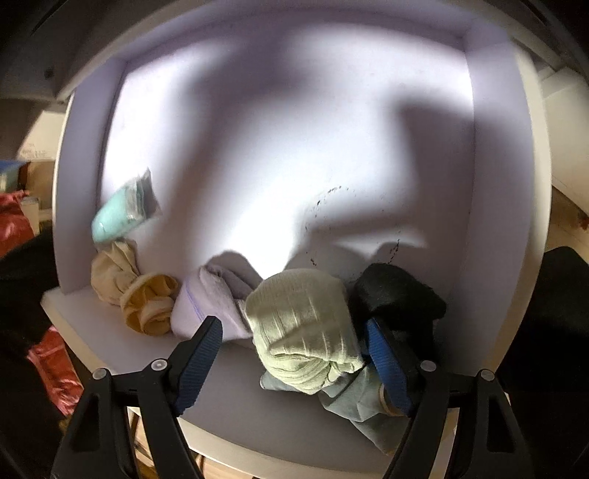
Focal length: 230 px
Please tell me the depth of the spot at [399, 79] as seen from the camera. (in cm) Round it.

11 cm

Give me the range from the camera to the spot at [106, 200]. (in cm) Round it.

21 cm

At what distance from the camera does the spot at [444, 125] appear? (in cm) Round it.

11 cm

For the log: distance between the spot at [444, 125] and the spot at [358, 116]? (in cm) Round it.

6 cm

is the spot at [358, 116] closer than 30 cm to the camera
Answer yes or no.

Yes

